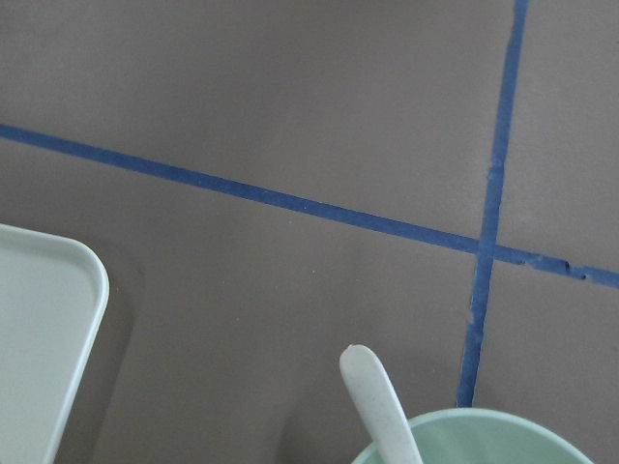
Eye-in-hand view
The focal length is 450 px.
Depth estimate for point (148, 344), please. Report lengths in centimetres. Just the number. 26.0
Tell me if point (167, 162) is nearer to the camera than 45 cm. yes
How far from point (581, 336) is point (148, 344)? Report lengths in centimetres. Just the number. 24.9
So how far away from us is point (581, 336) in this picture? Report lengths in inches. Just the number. 10.1
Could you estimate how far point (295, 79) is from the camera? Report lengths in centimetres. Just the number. 32.0
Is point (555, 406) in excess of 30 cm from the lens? no
